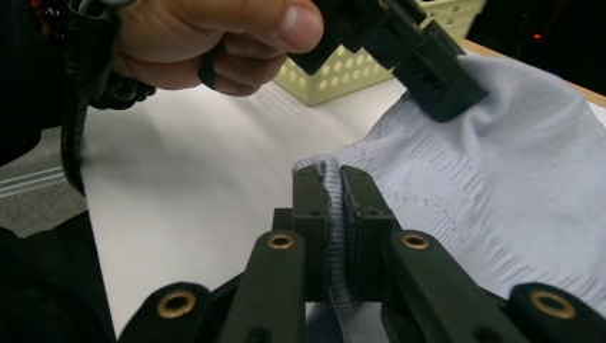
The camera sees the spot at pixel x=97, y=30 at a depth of 0.129 metres.
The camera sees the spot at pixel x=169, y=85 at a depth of 0.168 metres.
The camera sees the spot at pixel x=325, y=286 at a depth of 0.078 metres.
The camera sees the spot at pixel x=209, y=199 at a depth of 0.211 metres.
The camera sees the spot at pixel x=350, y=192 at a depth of 0.085 metres.
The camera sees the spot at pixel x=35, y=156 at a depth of 1.126 metres.
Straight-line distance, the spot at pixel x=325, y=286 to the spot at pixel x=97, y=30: 0.136 metres.
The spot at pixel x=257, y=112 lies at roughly 0.293 metres from the camera.
